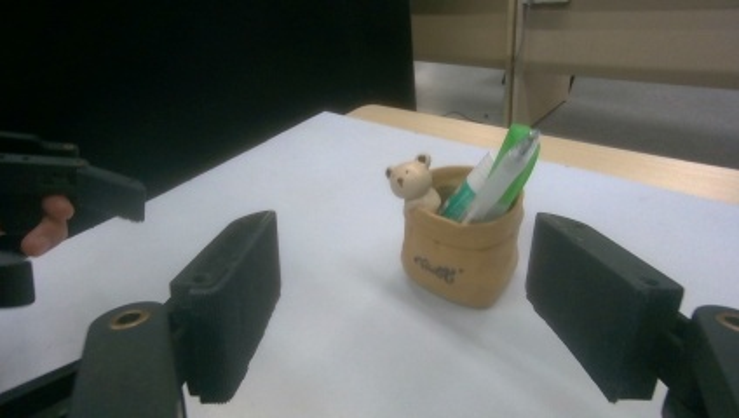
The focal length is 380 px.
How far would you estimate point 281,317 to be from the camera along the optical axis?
287 mm

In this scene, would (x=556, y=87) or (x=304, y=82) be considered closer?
(x=304, y=82)

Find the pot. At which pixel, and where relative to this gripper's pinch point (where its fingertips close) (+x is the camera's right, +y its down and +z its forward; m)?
(462, 242), offset (0.048, 0.014, 0.119)

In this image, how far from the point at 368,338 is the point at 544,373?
111mm

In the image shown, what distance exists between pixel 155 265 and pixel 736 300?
457 millimetres

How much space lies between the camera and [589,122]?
6.077ft

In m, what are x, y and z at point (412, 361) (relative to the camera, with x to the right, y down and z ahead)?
(0.028, 0.097, 0.241)

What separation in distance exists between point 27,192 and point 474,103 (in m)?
2.156

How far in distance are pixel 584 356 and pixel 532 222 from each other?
0.271 metres

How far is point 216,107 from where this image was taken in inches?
36.34

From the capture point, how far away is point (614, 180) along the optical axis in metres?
0.360

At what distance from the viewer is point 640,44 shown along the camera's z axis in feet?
4.275

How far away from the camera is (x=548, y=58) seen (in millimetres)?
1501

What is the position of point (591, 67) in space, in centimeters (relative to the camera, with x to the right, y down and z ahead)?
(84.7, -54.0, 142.8)

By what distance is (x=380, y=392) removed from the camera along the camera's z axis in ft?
0.745

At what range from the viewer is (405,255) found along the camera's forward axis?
0.921 feet

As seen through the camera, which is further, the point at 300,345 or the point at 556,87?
the point at 556,87

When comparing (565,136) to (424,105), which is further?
(424,105)
